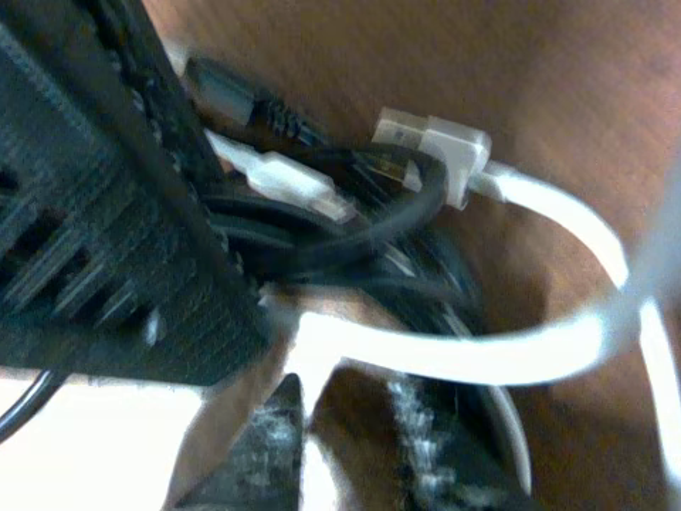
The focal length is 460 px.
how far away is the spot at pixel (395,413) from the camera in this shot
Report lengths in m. around 0.096 meters
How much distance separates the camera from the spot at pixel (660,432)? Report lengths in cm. around 8.4 centimeters
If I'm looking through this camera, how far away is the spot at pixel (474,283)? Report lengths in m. around 0.097 meters
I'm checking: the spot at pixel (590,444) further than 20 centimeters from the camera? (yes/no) no
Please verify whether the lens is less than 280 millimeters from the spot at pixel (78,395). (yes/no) yes
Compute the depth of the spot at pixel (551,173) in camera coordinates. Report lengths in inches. around 3.8 inches
